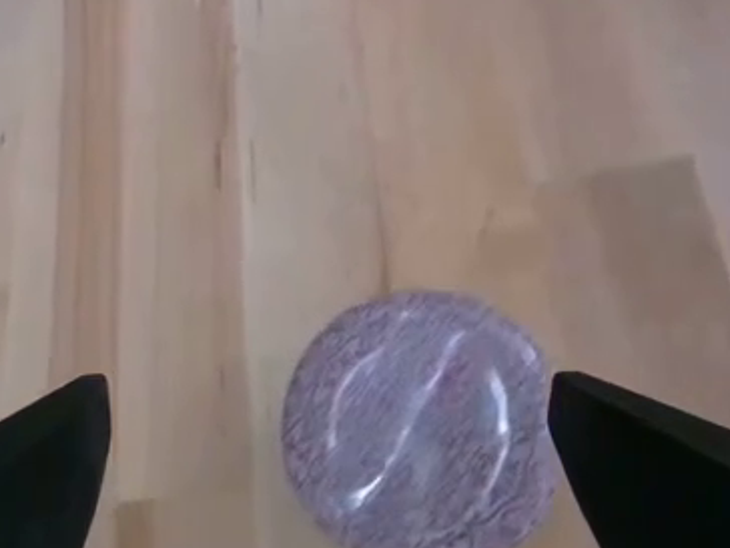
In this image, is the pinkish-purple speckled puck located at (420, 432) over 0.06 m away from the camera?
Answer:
Yes.
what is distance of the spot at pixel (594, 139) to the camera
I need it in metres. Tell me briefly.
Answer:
It's roughly 0.205 m from the lens.
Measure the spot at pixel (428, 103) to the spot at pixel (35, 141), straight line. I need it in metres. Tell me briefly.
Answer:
It's about 0.151 m.
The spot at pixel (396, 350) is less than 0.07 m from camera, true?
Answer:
No.
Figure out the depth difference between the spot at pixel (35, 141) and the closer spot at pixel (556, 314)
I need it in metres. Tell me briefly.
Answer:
Approximately 0.055 m.
